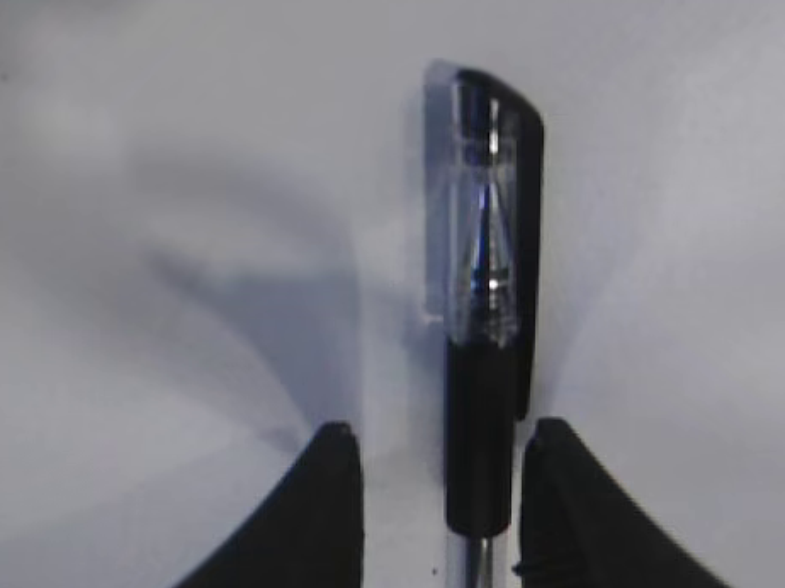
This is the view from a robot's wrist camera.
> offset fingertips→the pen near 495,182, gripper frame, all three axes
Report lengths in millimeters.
8mm right, 37mm up and 8mm forward
